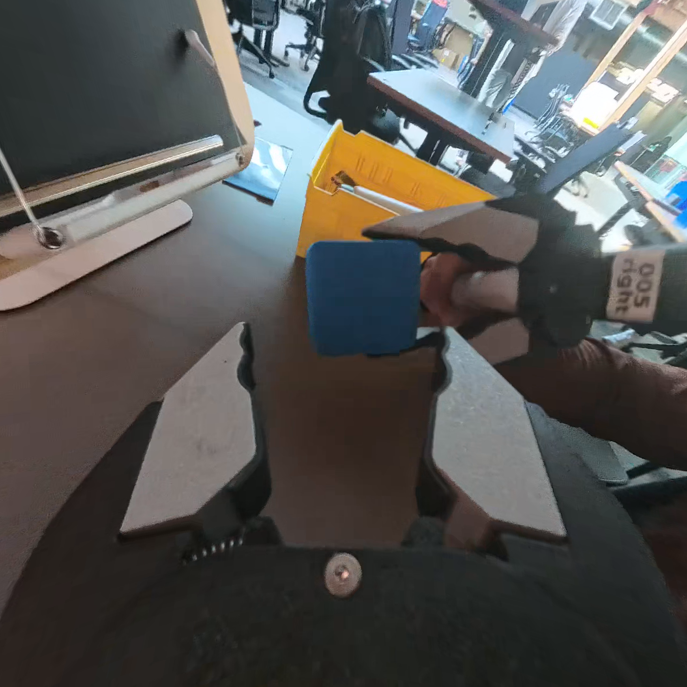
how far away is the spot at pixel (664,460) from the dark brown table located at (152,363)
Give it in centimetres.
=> Roughly 54.2 centimetres
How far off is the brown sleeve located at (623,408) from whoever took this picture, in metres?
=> Roughly 0.363 metres
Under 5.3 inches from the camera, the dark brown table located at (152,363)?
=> No
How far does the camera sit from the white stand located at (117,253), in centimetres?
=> Roughly 30.2 centimetres
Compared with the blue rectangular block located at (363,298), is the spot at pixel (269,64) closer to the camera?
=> No
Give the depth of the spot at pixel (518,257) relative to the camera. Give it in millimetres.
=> Roughly 175 millimetres
